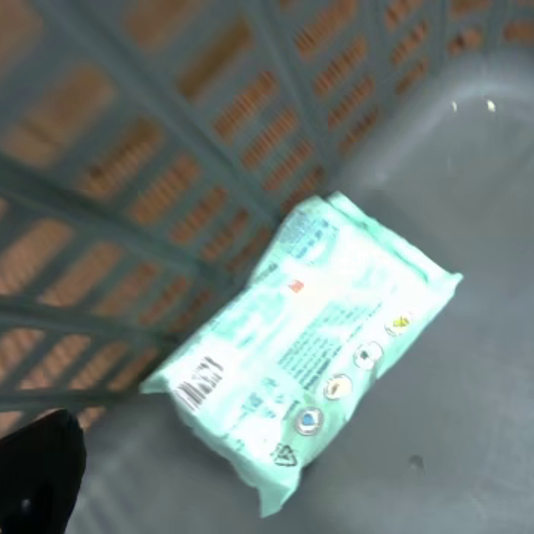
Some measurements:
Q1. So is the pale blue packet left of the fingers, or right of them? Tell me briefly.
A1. My answer: left.

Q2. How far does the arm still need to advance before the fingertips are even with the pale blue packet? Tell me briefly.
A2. About 9.9 cm.

